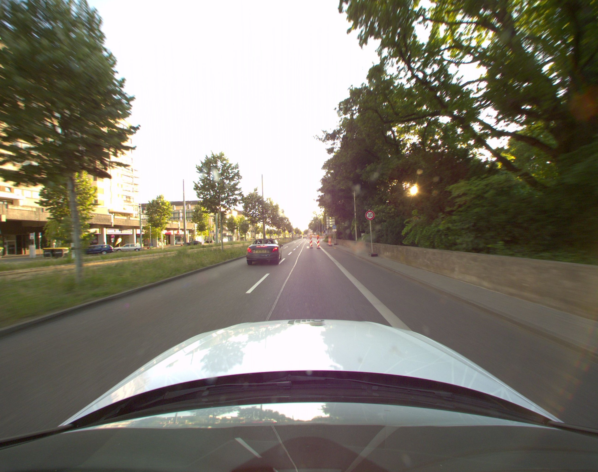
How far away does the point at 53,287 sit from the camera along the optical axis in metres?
5.90

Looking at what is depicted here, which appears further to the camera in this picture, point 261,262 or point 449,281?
point 261,262

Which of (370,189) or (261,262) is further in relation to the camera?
(370,189)

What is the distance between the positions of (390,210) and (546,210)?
9303 mm

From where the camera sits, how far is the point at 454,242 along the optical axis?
8.26 m

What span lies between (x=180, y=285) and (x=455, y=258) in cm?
845

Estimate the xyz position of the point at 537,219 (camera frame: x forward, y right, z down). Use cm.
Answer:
(537, 562, -36)

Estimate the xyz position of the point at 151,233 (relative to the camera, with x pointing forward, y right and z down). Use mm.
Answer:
(45362, -30719, -191)

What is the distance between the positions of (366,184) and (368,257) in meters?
8.09

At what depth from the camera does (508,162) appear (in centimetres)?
732

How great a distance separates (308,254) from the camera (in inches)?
698

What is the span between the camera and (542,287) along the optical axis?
4156 mm

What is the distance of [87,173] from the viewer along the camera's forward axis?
5.89 m

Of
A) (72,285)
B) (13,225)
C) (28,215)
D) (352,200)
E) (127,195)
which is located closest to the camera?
(72,285)

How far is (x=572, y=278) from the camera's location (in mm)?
3666

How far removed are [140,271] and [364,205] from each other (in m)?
16.4

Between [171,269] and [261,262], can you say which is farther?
[261,262]

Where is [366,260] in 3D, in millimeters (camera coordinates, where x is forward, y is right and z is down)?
(13002, 3644, 1493)

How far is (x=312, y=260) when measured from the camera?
45.5 feet

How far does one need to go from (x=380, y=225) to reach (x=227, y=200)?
1101cm

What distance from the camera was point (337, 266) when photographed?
11.0 meters

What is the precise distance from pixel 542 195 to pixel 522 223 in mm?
1231

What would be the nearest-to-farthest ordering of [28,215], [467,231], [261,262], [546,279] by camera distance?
1. [546,279]
2. [467,231]
3. [261,262]
4. [28,215]
